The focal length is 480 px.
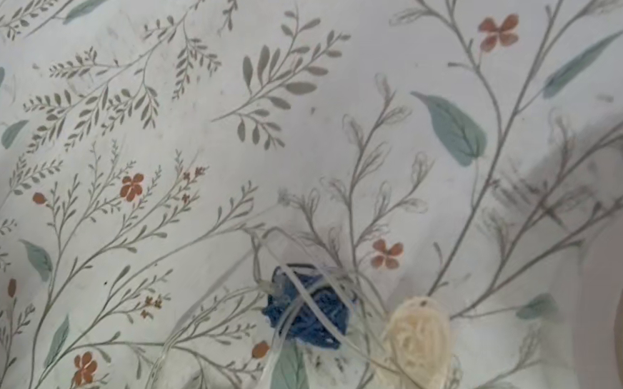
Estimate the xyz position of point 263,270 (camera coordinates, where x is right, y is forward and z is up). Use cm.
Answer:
(-2.2, 20.9, -3.1)

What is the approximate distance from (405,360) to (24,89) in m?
0.255

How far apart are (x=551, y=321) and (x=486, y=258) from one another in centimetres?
2.8

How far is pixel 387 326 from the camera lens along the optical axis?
19.3 centimetres

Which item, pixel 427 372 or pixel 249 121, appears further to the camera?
pixel 249 121

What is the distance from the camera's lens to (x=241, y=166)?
0.736ft

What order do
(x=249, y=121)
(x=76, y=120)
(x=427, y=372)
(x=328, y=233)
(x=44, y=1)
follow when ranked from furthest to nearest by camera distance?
(x=44, y=1), (x=76, y=120), (x=249, y=121), (x=328, y=233), (x=427, y=372)

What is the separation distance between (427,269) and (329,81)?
0.283 ft

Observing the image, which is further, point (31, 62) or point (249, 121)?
point (31, 62)

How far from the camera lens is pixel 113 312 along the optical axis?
0.220 m

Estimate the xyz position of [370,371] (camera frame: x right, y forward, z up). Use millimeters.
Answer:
(22, 190, -65)

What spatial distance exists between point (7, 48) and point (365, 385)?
282mm

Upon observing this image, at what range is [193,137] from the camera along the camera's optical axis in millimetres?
235

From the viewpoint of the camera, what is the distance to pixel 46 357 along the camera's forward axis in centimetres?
22.2

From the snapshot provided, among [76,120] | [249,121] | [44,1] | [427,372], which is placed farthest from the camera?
[44,1]

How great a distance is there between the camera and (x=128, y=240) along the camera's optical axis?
0.228 meters

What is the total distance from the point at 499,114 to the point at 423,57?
3.7 centimetres

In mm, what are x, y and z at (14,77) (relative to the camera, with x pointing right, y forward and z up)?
(-184, 276, 70)

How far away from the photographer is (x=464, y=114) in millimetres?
208

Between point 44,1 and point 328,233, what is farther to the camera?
point 44,1

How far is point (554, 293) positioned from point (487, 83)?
3.00 inches

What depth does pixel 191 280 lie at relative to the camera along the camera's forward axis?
0.705 ft

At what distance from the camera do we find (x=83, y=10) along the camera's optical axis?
27.4 centimetres
